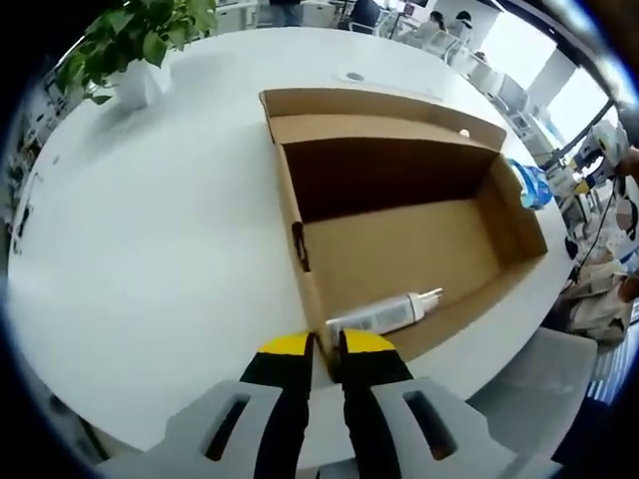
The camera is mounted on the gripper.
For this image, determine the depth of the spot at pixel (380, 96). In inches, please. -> 10.2 inches.
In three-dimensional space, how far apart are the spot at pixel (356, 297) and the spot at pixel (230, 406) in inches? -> 6.0 inches.
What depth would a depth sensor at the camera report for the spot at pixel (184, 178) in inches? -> 8.3 inches.
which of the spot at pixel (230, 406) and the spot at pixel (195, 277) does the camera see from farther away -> The spot at pixel (195, 277).
